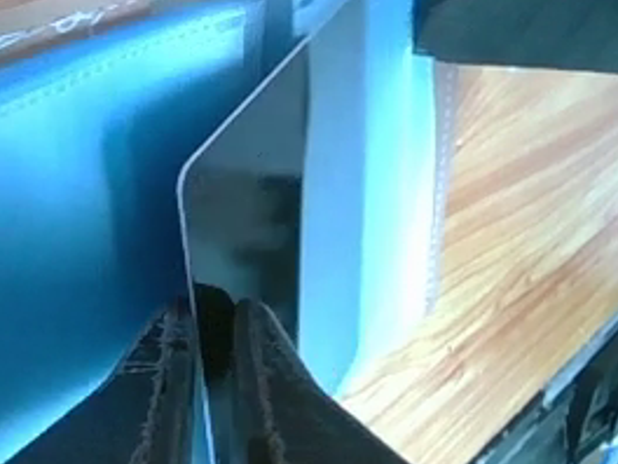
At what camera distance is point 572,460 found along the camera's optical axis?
0.495 meters

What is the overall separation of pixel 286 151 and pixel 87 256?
0.128 feet

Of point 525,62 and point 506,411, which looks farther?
point 506,411

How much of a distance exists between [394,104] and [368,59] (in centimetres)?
1.7

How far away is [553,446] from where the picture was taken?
0.480 meters

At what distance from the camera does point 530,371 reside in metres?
0.409

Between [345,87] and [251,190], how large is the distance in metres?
0.032

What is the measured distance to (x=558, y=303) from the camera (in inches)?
15.76

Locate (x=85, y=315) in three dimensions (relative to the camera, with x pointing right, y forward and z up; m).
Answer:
(-0.032, 0.142, -0.012)

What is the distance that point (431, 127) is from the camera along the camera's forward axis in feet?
0.746

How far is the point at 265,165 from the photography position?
0.156 metres

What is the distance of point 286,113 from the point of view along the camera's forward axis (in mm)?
158

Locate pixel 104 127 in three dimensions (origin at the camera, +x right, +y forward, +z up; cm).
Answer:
(-2.7, 13.2, 1.4)

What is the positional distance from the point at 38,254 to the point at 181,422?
36 millimetres

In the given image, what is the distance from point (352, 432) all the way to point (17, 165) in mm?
54

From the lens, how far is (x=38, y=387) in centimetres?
13.9

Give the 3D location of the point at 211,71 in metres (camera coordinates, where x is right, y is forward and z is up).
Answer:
(-0.014, 0.146, 0.023)

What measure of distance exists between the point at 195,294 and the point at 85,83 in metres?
0.035

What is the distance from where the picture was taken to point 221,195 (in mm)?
146
